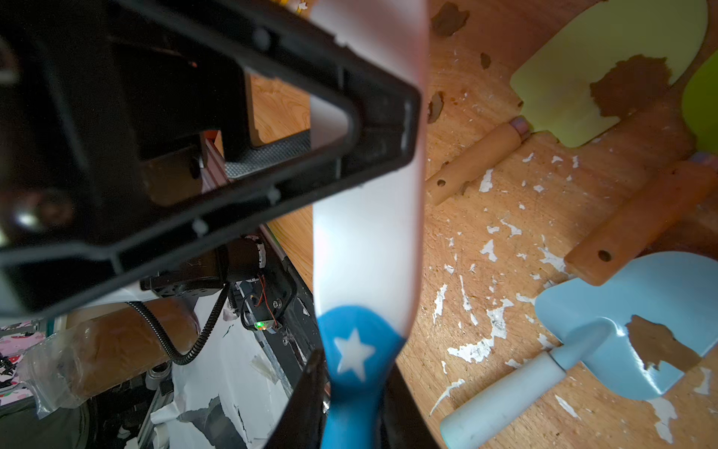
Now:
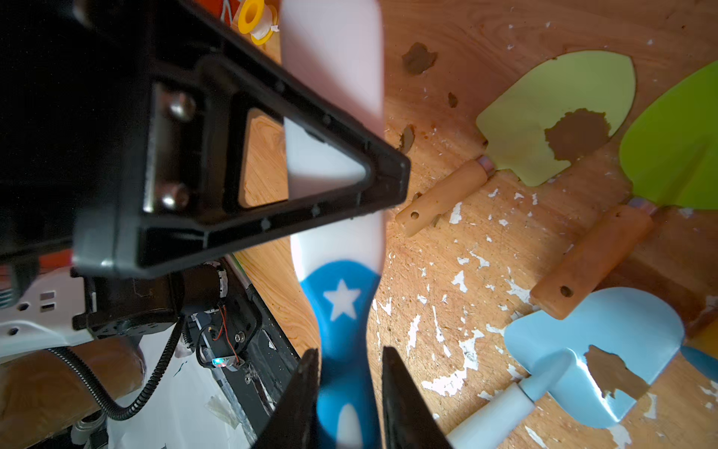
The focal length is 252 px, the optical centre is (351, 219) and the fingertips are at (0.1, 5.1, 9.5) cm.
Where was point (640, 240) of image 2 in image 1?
[700, 199]
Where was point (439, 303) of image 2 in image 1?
[466, 272]
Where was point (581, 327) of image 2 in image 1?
[623, 295]
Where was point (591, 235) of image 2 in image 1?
[639, 196]
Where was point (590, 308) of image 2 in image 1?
[634, 274]
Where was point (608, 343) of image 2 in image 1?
[654, 312]
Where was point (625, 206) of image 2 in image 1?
[684, 163]
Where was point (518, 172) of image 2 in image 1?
[557, 133]
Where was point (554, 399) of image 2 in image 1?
[589, 369]
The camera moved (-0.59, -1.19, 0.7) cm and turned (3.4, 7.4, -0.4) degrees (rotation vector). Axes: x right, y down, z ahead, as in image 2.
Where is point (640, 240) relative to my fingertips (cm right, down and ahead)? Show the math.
Same point in image 1: (700, 199)
Lens distortion: small
With the camera's turn undone = (700, 199) rotated by (-3.4, -7.4, 0.4) degrees = (618, 218)
Disparity in x = 618 - 640 = -22 px
Pixels from centre = 618 - 351 = 267 px
Depth = (focal length * move right - pixels from centre * move ahead) / disparity = (252 * (-0.59) - 267 * 0.7) / (-22) = (-148.68 - 186.9) / (-22) = -335.58 / (-22) = 15.3 cm
Right of the camera = (x - centre x) * depth / focal length = (640 - 351) * 15.3 / 252 = 17.5 cm
Down from the camera = (y - centre y) * depth / focal length = (240 - 219) * 15.3 / 252 = 1.3 cm
Offset = (right, down, depth) - fingertips = (17.5, 1.3, 15.3) - (0.1, 5.1, 9.5) = (17.4, -3.8, 5.8) cm
Would closing now pinch that exact spot? no
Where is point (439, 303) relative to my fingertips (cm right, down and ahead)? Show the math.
Same point in image 1: (466, 272)
Lens distortion: small, but non-square pixels can throw off triangulation
Estimated depth ≈ 22.8 cm
Right of the camera ≈ 8.0 cm
Down from the camera ≈ 7.1 cm
Offset = (right, down, depth) - fingertips = (8.0, 7.1, 22.8) - (0.1, 5.1, 9.5) = (7.9, 2.0, 13.3) cm
Would closing now pinch that exact spot? no
